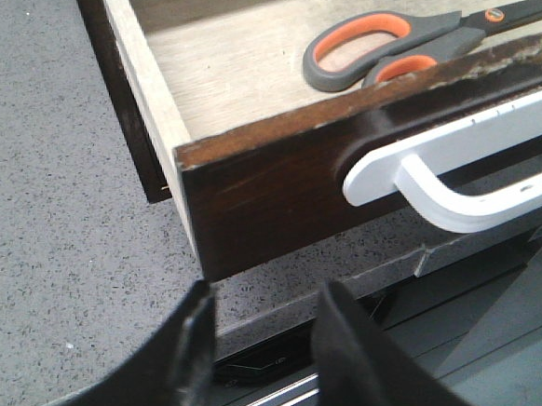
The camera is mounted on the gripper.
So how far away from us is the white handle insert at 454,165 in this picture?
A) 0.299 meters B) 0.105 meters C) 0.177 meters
C) 0.177 meters
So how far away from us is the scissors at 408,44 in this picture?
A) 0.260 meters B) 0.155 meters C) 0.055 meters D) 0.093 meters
A) 0.260 meters
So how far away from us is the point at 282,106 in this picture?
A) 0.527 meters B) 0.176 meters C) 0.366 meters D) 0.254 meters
D) 0.254 meters
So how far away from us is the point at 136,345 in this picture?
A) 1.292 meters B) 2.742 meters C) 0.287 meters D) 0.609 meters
C) 0.287 meters
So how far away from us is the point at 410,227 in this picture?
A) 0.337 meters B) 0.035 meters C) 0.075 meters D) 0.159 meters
A) 0.337 meters
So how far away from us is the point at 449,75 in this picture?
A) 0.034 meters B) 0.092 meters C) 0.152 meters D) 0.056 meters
C) 0.152 meters
